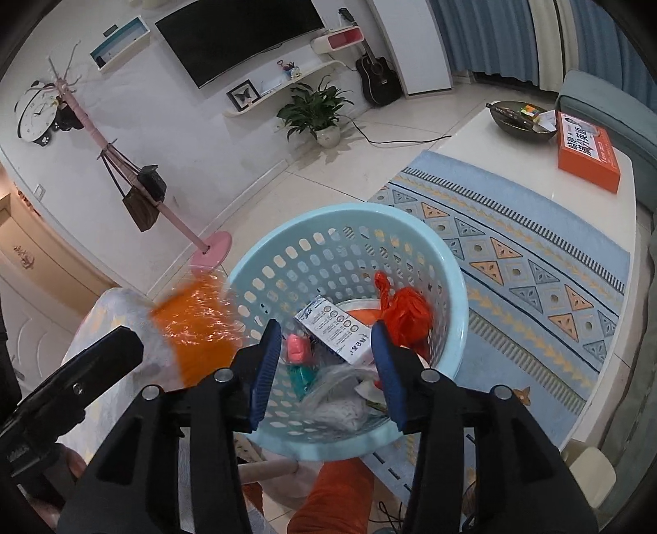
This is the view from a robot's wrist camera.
Length of the straight line joining the surface at x=197, y=179 and the surface at x=457, y=149? Reply in plain English.
Measured point to point, the surface at x=197, y=179 and the surface at x=457, y=149 are 59.4 inches apart.
Need the farther of the surface at x=197, y=179 and the surface at x=457, y=149 from the camera. Reply in plain English.
Comparing the surface at x=457, y=149 and the surface at x=197, y=179, the more distant object is the surface at x=197, y=179.
Are the camera and the surface at x=145, y=158 separated by more than 84 inches?
No
What's the range from the camera to the surface at x=352, y=301? Reply in plain English.
The depth of the surface at x=352, y=301 is 15.2 inches.
camera to the surface at x=168, y=226 longer than camera to the surface at x=281, y=247?
Yes
